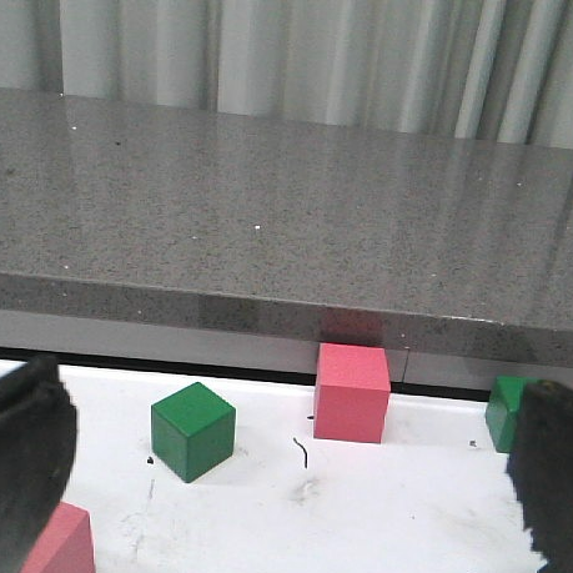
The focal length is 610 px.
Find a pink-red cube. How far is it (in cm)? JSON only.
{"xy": [352, 381], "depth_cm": 50.9}
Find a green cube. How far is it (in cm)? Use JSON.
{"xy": [191, 421], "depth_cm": 46.7}
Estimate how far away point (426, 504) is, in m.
0.481
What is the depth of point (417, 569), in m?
0.430
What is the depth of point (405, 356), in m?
0.577
